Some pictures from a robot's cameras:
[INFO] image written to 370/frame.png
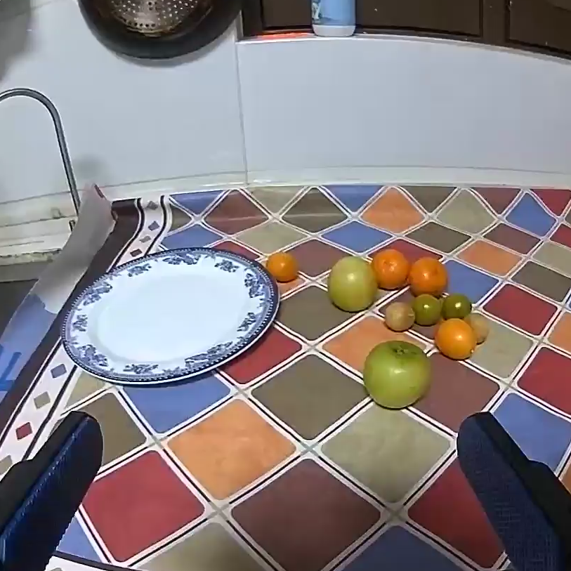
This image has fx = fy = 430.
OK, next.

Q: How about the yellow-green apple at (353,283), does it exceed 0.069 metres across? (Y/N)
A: N.
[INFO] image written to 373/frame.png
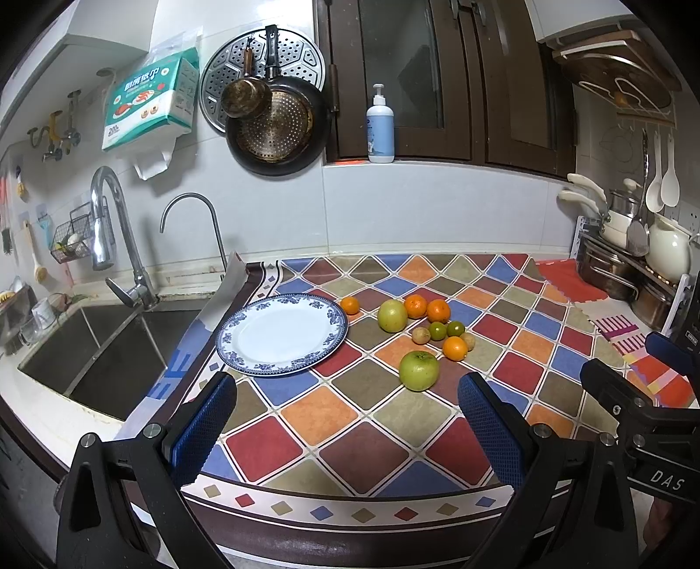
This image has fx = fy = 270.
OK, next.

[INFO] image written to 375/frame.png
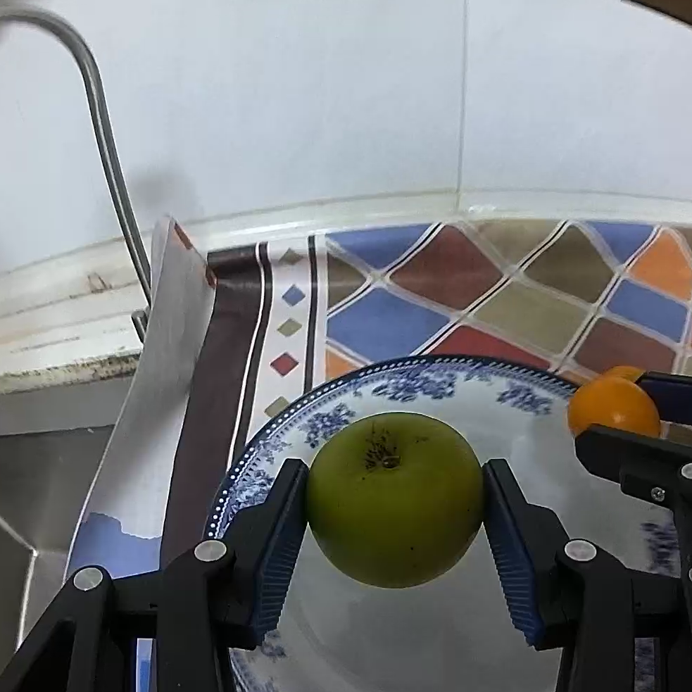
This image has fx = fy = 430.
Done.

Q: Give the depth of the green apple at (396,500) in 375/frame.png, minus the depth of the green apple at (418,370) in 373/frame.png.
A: -0.204 metres.
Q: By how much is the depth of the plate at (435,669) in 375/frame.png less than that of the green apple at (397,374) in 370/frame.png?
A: 0.162 metres.
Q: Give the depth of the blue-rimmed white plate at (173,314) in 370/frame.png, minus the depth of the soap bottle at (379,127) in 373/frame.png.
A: -0.072 metres.
